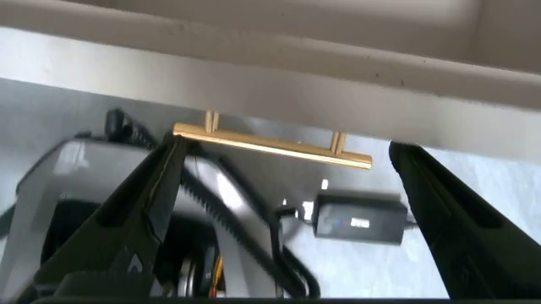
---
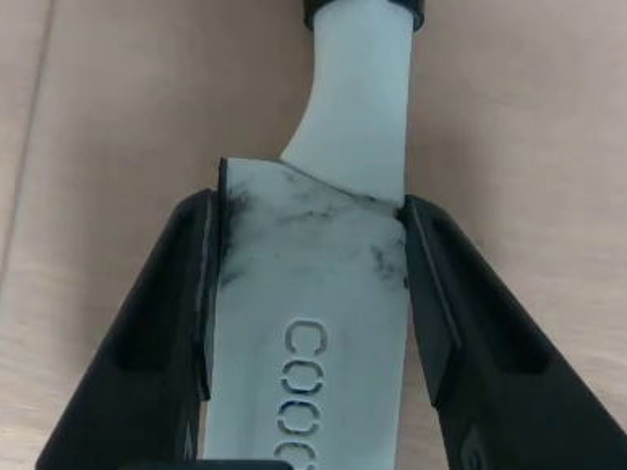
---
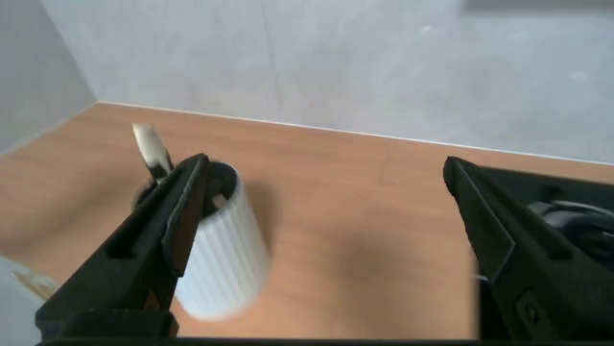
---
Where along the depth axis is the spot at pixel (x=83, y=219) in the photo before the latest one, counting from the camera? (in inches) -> 6
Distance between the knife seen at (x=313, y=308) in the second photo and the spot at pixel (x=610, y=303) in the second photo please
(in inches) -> 4
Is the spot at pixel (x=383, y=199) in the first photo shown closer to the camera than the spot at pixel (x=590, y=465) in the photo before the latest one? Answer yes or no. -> No
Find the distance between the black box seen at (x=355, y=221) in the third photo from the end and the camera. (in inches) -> 25
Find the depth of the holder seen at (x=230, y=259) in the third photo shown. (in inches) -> 17
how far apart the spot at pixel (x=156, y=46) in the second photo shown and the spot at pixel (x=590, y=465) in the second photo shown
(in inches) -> 6
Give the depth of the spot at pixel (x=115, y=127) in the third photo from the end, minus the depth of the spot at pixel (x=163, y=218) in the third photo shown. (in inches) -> 15
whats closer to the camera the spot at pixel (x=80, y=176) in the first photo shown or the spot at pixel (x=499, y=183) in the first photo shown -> spot at pixel (x=80, y=176) in the first photo shown
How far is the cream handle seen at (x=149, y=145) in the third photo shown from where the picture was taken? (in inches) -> 14
